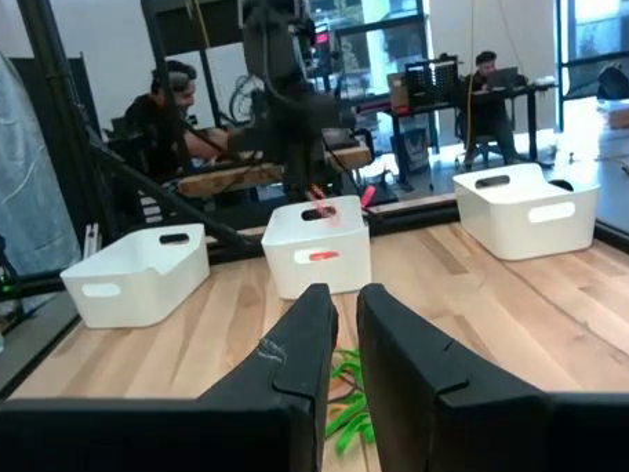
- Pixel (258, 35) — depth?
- About 19.4 inches.
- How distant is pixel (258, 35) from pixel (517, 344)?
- Roughly 16.3 inches in a straight line.
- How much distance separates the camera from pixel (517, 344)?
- Roughly 16.3 inches.
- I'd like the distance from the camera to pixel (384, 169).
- Maybe 145.5 inches.
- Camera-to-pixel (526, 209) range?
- I'd say 22.0 inches.
